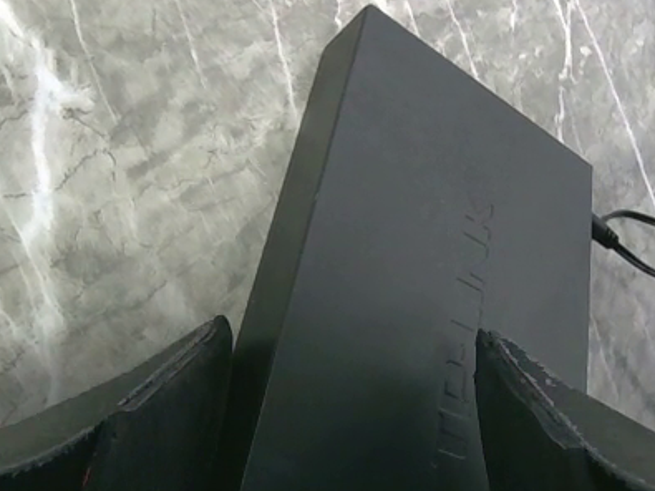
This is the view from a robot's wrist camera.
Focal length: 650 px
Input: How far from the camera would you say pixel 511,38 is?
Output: 26.5cm
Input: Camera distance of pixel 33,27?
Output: 15.7cm
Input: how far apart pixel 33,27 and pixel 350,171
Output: 8.1cm
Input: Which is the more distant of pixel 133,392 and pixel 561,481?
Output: pixel 133,392
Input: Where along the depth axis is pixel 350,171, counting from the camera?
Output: 15.8cm
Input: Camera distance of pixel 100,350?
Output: 14.2cm
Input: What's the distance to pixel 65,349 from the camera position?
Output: 13.8cm
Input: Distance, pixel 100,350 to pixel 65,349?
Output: 0.7cm
